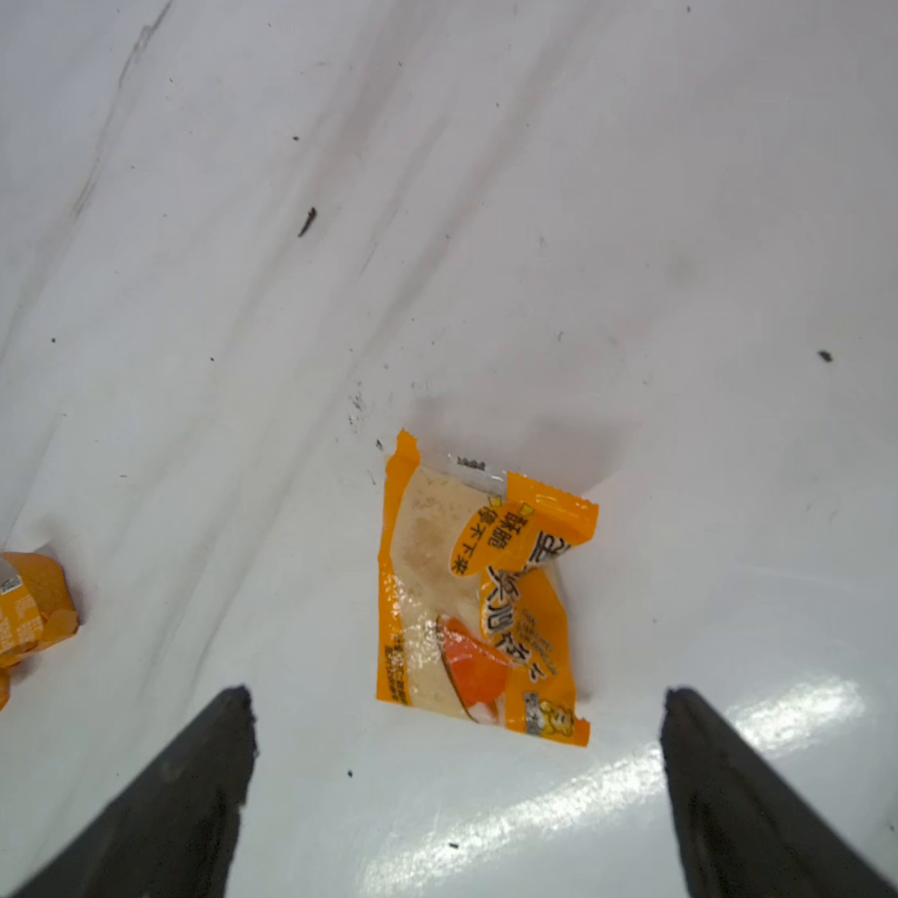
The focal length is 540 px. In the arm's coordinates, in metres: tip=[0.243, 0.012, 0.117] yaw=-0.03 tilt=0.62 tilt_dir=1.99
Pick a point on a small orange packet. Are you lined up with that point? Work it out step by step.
Small orange packet: pixel (469, 610)
Going straight down, the gripper lands at: (524, 598)
Error right in the image ≈ -0.016 m
Error up in the image ≈ -0.001 m
Image right, in the arm's axes = (cos(yaw), sin(yaw)) = (cos(-0.03), sin(-0.03)) = (1.000, -0.030)
Image up, in the arm's axes = (-sin(yaw), cos(yaw)) = (0.030, 1.000)
Move = error right * image right + error up * image up = -0.016 * (1.000, -0.030) + (-0.001) * (0.030, 1.000) = (-0.016, -0.001) m
Target = tip + move = (0.243, 0.012) + (-0.016, -0.001) = (0.227, 0.011) m
Length of the move = sqrt((-0.016)^2 + (-0.001)^2) = 0.016 m
Lined up (within 0.02 m)? 0.016 < 0.02, so yes
